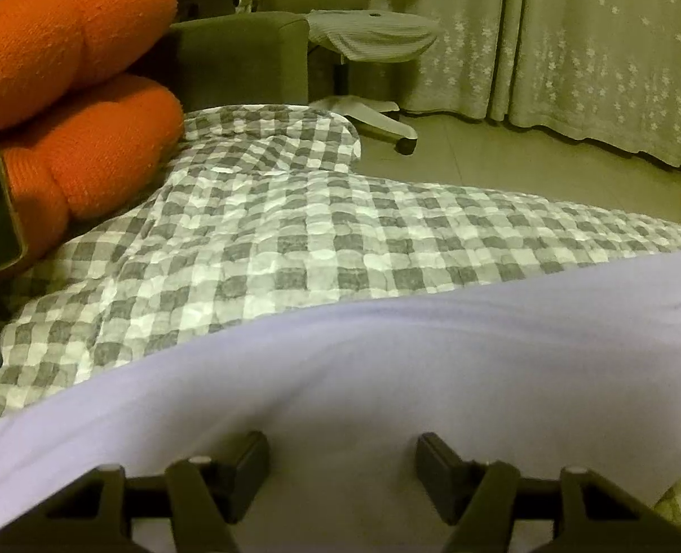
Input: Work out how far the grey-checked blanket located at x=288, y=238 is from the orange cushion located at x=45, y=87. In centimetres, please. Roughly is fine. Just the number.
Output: 24
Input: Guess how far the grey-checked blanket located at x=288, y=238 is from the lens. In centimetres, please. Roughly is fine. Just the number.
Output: 26
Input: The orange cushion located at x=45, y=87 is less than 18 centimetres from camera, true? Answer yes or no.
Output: No.
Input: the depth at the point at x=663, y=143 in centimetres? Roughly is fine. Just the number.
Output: 151
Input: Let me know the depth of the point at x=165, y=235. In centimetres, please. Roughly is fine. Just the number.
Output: 29
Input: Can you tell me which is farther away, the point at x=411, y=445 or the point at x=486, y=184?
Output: point at x=486, y=184
